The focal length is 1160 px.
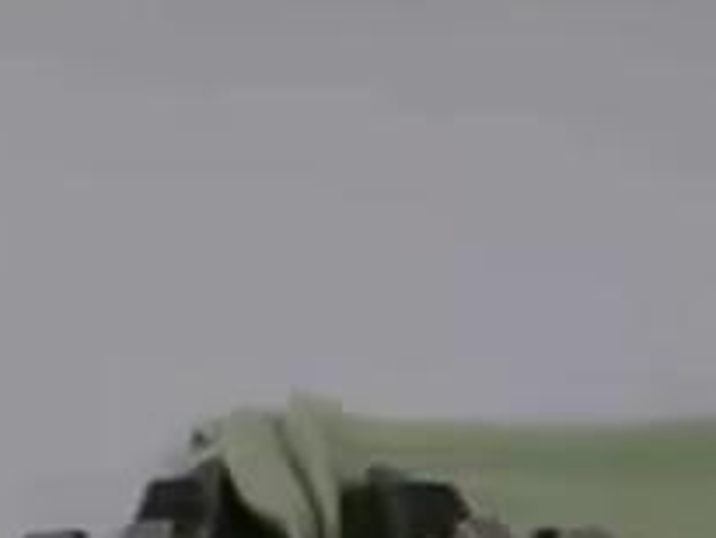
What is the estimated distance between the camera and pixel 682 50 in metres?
0.421

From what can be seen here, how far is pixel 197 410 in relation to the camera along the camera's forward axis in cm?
25.8

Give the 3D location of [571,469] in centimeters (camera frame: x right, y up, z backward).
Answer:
(4.8, -4.5, -27.0)

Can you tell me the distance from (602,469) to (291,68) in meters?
0.177

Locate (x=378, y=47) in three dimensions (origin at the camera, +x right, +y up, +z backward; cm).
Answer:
(0.6, 7.7, -40.0)

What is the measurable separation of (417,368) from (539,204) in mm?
81

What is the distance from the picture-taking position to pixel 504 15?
1.404 ft

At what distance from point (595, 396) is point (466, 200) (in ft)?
0.263

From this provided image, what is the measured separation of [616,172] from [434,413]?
0.401 ft

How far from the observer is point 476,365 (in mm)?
279

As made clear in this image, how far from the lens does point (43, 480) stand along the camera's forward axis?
238 millimetres

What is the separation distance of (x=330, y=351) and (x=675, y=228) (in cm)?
11.3

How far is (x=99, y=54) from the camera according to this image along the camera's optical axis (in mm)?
376

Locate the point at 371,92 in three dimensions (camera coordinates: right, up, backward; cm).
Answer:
(0.4, 5.7, -37.6)

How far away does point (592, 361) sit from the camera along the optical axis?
28.4 cm

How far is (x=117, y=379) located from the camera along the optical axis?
26.3cm

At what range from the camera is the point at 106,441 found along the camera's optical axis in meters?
0.248

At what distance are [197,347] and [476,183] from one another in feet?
0.352
